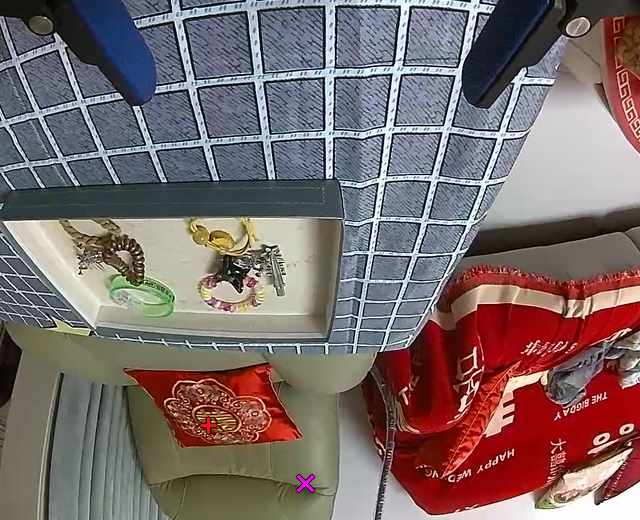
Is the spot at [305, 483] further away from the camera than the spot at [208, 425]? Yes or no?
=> yes
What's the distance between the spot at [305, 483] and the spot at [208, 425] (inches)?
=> Estimated: 17.2 inches.
